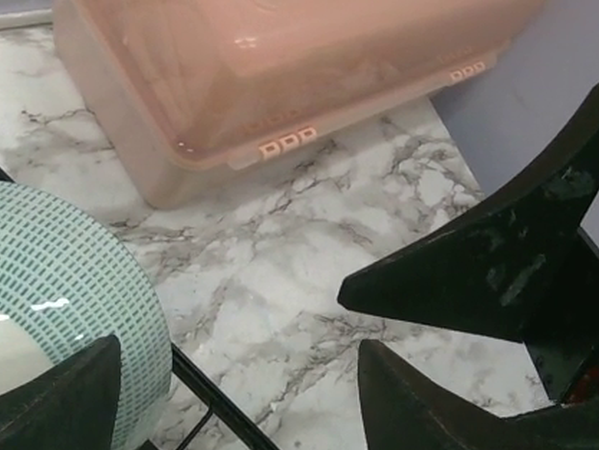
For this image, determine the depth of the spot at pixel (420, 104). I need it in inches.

27.9 in

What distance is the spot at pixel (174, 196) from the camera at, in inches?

18.1 in

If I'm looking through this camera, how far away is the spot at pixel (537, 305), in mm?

222 mm

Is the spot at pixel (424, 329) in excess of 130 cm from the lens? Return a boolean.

False

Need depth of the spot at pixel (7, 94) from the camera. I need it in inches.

18.4 in

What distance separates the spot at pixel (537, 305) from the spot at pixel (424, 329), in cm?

36.1 cm

